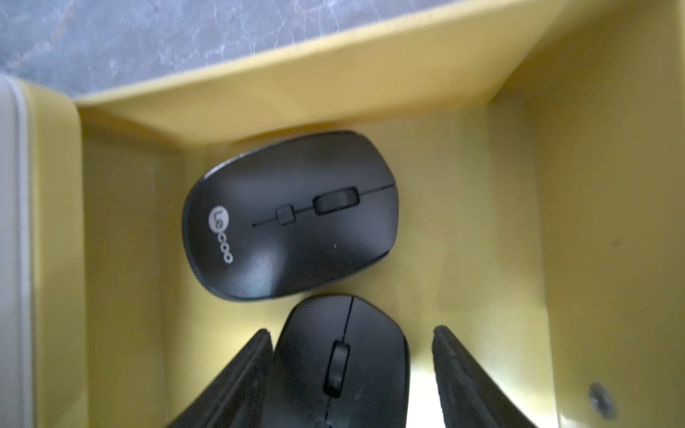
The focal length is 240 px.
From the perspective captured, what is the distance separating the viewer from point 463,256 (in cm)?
10.4

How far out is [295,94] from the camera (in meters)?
0.086

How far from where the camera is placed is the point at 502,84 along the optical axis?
90 mm

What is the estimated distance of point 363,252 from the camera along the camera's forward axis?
0.313 feet

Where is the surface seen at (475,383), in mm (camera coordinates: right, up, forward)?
(36, -45, 67)

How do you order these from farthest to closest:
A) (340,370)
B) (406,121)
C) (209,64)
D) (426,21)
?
(209,64) → (406,121) → (340,370) → (426,21)

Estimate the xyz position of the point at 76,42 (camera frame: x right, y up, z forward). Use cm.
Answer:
(-19.9, 11.2, 17.6)

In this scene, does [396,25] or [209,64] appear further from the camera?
[209,64]

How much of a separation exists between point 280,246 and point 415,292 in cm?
6.3

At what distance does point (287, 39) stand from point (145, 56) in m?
0.104

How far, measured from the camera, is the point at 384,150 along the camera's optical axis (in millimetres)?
114

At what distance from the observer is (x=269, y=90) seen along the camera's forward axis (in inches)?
3.23

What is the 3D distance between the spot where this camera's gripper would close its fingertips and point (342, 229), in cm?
4.3

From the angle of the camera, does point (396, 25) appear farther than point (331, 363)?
No

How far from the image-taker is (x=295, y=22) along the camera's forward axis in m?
0.129

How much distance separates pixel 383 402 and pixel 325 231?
0.062 meters

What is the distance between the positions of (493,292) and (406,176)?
5.8cm

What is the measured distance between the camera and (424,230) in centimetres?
10.9

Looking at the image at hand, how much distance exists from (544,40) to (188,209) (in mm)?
136

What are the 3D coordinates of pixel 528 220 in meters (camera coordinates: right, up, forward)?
(0.074, -0.005, 0.098)

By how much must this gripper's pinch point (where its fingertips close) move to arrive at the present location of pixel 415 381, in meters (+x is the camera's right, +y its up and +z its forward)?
(0.030, -0.022, 0.013)

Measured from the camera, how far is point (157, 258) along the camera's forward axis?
133 mm

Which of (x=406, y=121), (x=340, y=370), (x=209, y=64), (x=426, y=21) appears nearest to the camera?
(x=426, y=21)

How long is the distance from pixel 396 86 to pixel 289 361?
10.3 cm

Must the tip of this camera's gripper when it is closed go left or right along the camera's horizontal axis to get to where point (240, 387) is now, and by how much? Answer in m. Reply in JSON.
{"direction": "left", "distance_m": 0.033}

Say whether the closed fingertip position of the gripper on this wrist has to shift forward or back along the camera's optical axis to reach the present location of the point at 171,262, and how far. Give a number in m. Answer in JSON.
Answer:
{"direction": "forward", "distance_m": 0.039}
